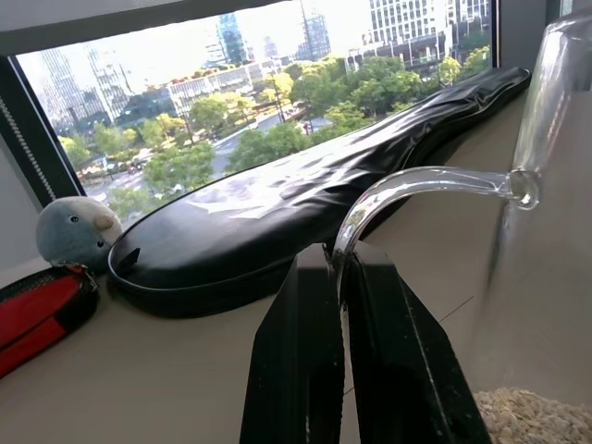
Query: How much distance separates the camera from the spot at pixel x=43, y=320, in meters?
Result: around 0.211 meters
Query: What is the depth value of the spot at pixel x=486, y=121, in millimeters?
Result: around 365 millimeters
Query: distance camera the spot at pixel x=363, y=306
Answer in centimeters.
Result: around 6.9 centimeters
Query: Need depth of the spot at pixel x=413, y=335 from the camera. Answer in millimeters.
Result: around 63 millimeters
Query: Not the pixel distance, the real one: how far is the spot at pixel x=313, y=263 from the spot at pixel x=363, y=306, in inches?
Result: around 0.6 inches
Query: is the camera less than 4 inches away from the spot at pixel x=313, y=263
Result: yes
